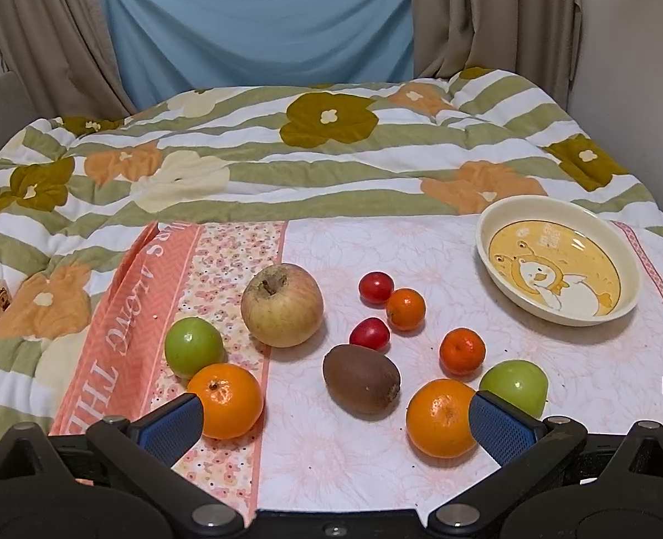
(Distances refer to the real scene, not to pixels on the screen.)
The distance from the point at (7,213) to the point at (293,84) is 112.9 cm.
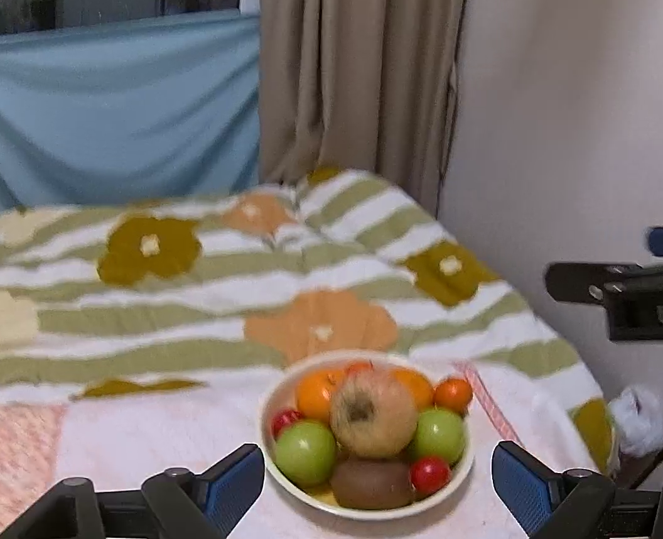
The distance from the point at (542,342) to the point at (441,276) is 30.4 cm.
